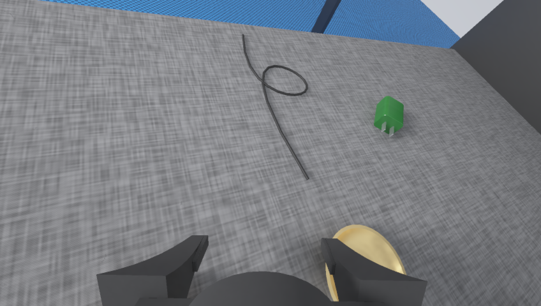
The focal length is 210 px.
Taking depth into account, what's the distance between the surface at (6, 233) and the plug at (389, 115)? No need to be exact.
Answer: 37 centimetres
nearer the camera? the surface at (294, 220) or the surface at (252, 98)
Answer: The surface at (294, 220)
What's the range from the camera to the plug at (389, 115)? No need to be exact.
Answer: 28 centimetres
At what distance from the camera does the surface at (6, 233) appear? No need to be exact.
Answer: 13 centimetres
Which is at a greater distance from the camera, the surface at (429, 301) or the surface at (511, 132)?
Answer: The surface at (511, 132)
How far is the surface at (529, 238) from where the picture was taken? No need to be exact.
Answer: 29 centimetres
